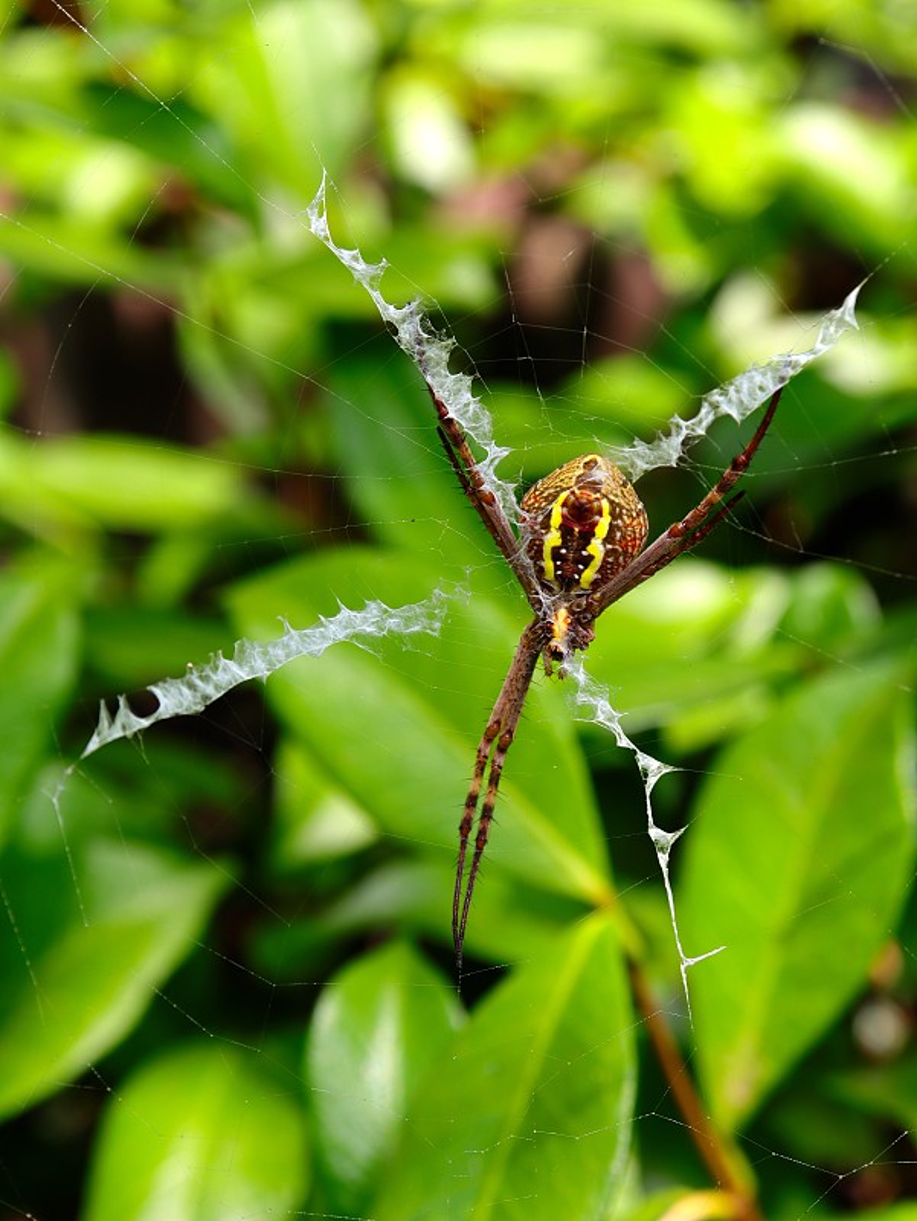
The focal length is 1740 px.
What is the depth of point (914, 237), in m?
0.17
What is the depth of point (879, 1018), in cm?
15.5
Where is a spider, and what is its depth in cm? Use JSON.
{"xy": [565, 589], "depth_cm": 14.5}
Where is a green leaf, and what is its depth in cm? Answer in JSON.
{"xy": [431, 721], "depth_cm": 13.8}
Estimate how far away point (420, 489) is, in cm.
15.9
